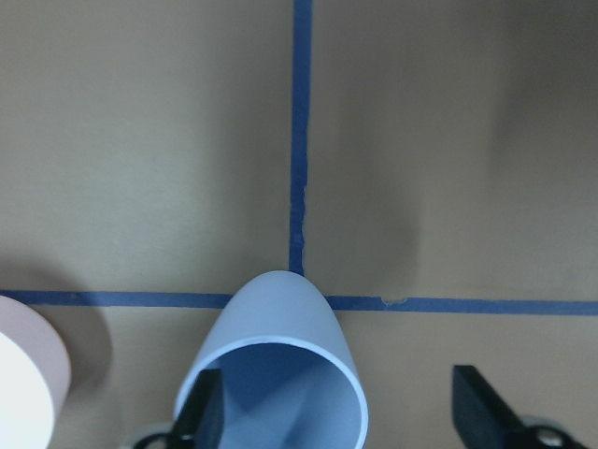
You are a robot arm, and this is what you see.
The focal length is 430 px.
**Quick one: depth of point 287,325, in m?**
Its depth is about 0.177 m.

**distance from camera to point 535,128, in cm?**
Roughly 24.6 cm.

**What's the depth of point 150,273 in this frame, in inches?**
10.6 in, roughly.

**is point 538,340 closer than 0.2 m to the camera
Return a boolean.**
False

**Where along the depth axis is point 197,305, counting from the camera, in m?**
0.275 m from the camera.

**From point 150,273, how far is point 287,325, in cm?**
I'd say 12.8 cm.

